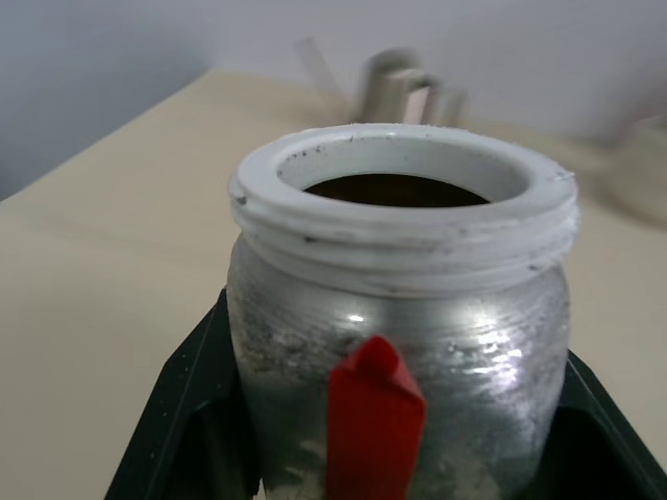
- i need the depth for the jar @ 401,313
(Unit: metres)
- Roughly 0.054 metres from the viewpoint.
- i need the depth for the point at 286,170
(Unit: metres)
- Roughly 0.066 metres from the viewpoint.
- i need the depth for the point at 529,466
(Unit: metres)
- Roughly 0.060 metres from the viewpoint.
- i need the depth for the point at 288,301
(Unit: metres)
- Roughly 0.056 metres from the viewpoint.
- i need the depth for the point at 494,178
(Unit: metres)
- Roughly 0.068 metres from the viewpoint.
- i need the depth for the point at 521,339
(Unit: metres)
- Roughly 0.056 metres from the viewpoint.
